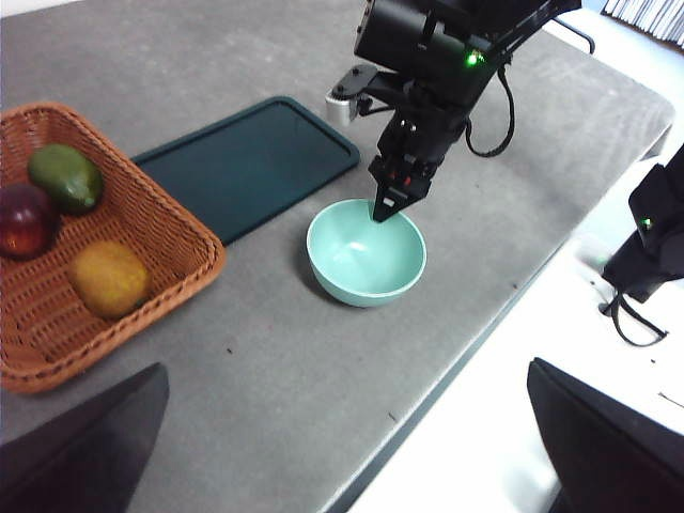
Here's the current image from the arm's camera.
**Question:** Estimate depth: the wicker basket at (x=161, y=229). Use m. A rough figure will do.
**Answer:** 0.46 m.

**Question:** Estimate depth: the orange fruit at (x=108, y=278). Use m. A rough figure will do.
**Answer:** 0.41 m.

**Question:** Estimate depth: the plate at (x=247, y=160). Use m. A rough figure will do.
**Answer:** 0.60 m.

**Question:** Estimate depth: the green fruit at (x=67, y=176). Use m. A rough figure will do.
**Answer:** 0.46 m.

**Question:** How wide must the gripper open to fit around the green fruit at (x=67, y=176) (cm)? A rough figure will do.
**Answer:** 5 cm.

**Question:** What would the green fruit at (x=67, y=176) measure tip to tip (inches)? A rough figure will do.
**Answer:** 3 in.

